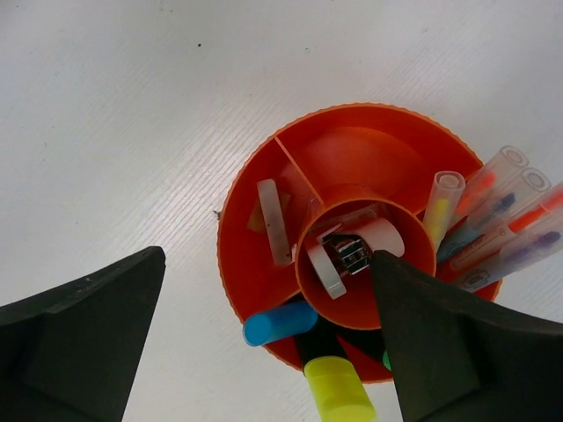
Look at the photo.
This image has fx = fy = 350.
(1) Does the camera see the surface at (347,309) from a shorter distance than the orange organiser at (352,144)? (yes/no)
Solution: Yes.
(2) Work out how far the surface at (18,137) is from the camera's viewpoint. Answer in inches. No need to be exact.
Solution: Around 11 inches.
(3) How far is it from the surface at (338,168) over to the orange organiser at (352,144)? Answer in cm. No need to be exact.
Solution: Around 2 centimeters.
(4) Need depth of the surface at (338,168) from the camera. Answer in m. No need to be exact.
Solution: Around 0.25 meters.
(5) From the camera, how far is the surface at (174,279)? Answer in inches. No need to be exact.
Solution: Around 11 inches.
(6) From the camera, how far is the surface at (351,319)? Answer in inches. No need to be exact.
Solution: Around 6 inches.
